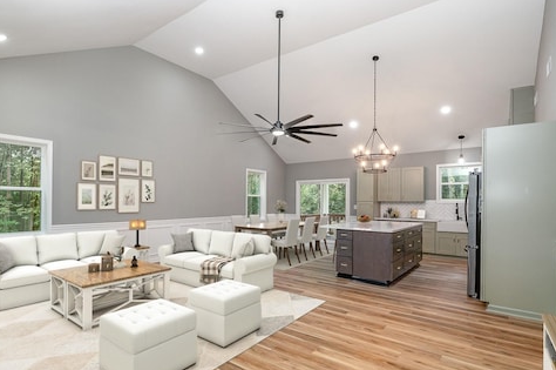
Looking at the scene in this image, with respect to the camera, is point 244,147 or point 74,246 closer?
point 74,246

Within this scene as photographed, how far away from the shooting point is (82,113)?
5.39 m

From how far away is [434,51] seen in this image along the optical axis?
594 centimetres

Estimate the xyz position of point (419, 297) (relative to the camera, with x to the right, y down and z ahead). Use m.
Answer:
(1.92, 1.57, 4.45)

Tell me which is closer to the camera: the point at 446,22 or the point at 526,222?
the point at 526,222

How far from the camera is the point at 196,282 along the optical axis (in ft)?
14.8

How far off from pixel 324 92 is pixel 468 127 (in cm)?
331

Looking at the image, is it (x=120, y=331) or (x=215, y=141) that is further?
(x=215, y=141)

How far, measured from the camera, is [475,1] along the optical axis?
4.94 metres

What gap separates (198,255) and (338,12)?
431cm

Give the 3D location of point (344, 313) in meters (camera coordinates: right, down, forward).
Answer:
(0.77, 1.52, 3.73)

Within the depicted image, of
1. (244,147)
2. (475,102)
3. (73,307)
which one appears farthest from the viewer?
(244,147)

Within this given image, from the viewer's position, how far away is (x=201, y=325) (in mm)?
2872

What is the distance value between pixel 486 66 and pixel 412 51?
1.30m

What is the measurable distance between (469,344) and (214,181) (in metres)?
6.13

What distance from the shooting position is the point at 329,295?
4396mm

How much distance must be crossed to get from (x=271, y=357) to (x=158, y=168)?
502cm

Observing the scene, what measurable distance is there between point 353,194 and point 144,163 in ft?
19.6

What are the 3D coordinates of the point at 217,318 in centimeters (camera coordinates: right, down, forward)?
(-56, 122, 277)

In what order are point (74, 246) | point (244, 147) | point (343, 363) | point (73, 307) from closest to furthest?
point (343, 363), point (73, 307), point (74, 246), point (244, 147)

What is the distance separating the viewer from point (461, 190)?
8.28 m

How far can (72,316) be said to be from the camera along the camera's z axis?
318cm

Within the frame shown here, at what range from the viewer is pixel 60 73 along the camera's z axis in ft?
16.8
